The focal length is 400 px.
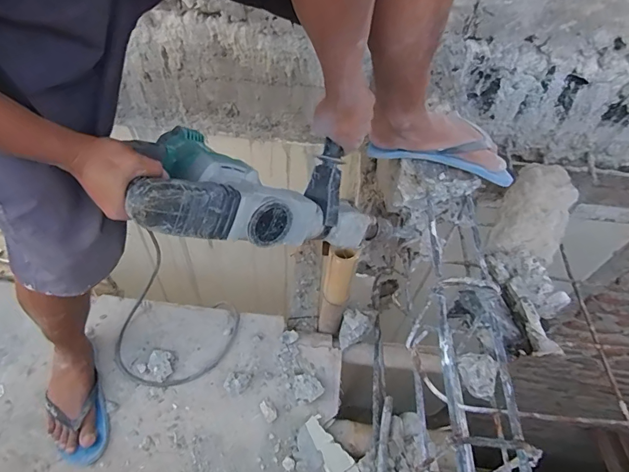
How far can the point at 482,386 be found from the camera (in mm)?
664

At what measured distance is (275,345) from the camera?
0.910 metres

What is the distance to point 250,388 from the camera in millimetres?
845

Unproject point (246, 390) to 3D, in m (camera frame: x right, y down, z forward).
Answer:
(-0.144, 0.322, 0.841)

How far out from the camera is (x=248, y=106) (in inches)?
40.28

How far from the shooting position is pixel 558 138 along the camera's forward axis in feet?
3.276

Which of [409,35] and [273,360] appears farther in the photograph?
[273,360]

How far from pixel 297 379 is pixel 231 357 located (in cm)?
15.6

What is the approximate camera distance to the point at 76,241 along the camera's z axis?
0.482 m

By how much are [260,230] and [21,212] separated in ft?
0.908

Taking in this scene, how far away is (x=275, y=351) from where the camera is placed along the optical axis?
2.956 ft

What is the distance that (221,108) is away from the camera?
1033 mm

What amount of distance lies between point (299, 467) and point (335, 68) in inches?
26.22

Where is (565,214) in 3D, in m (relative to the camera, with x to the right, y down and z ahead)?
(0.503, -0.045, 0.863)

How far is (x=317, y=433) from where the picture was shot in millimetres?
778

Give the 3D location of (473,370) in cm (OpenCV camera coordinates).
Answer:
(24.9, 21.2, 66.7)

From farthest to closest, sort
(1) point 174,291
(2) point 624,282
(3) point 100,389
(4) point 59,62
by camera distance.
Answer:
(1) point 174,291 > (2) point 624,282 > (3) point 100,389 > (4) point 59,62

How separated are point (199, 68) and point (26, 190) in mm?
628

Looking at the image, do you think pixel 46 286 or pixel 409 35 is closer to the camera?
pixel 409 35

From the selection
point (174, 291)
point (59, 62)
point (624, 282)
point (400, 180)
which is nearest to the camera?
point (59, 62)

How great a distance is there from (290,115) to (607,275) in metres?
1.248

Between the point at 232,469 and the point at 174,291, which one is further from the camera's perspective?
the point at 174,291

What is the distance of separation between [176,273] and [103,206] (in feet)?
4.700
